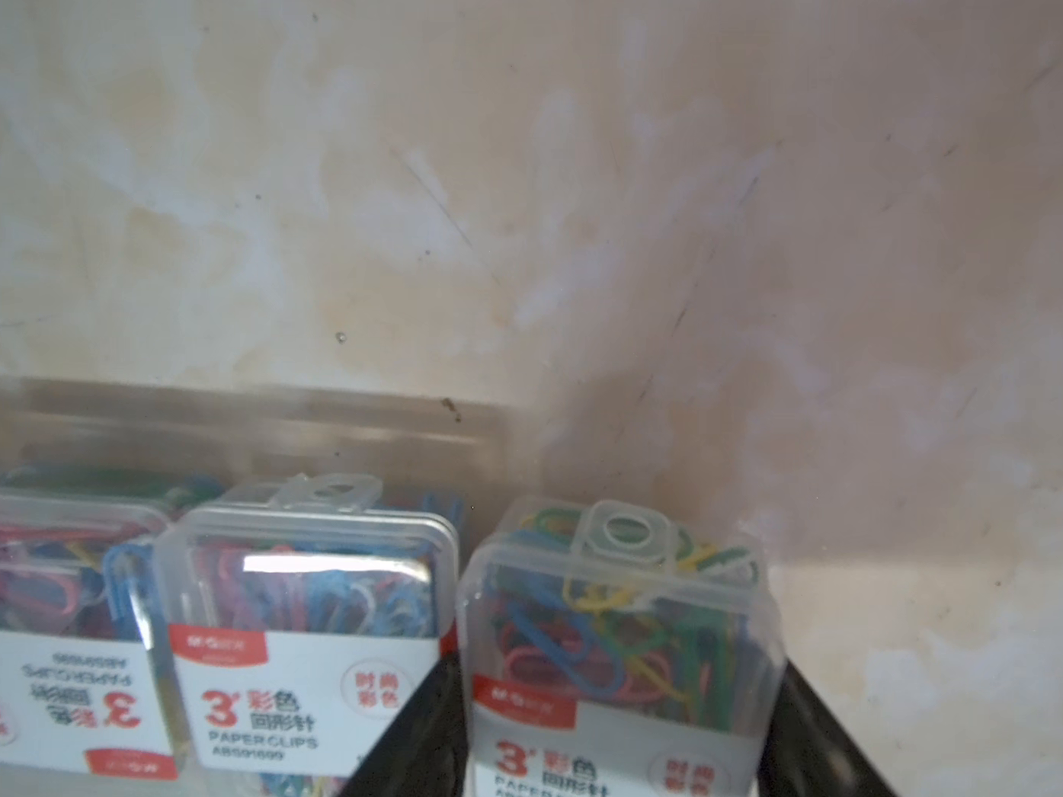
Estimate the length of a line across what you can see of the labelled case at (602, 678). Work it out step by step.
Actual size ≈ 5.0 cm
Edge pixels: (466, 677), (781, 680)
Size in the image = √((781 − 466)² + (680 − 677)²) = 315 px
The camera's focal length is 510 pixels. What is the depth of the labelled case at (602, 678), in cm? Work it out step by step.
Distance from the camera = focal length × actual size ÷ size in the image = 510 × 5.0 ÷ 315 = 8.1 cm
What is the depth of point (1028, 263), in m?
0.095
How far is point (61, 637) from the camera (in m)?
0.095
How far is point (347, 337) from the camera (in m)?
0.103
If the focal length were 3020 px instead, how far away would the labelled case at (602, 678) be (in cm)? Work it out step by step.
Distance from the camera = focal length × actual size ÷ size in the image = 3020 × 5.0 ÷ 315 = 47.9 cm
